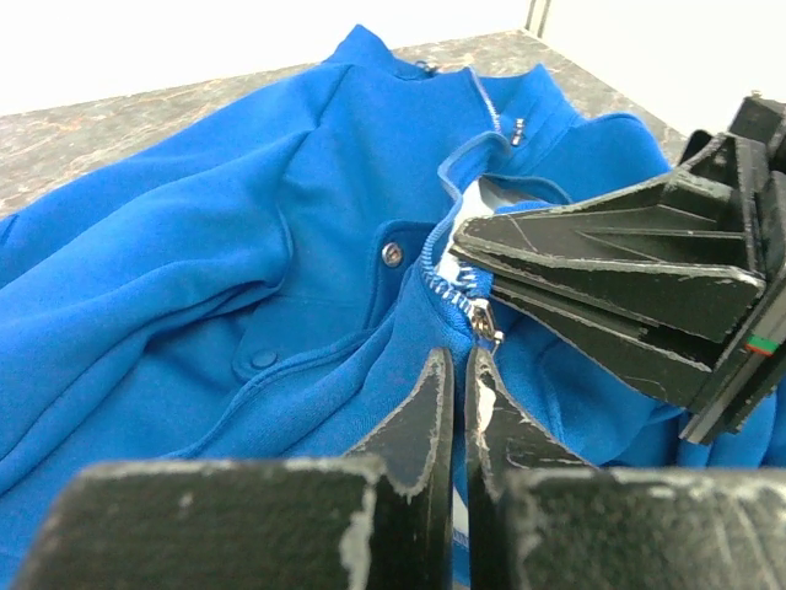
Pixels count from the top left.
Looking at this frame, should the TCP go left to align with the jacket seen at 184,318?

yes

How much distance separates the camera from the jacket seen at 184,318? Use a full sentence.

The jacket seen at 184,318 appears at a camera distance of 31.1 cm.

